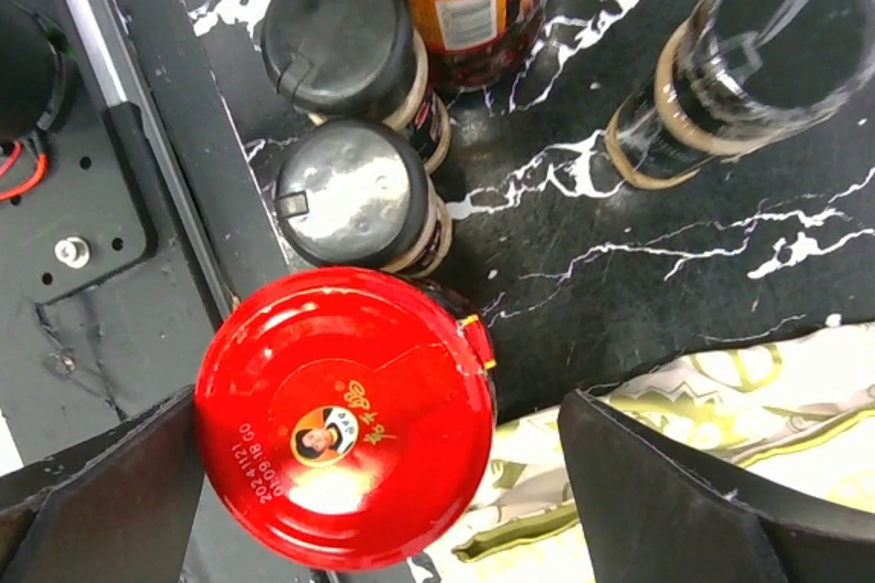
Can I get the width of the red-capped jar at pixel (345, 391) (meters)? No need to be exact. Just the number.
0.06

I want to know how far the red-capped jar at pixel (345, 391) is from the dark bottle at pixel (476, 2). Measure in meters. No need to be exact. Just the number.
0.12

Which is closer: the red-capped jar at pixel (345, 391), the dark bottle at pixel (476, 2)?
red-capped jar

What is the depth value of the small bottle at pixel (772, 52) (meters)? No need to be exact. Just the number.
0.13

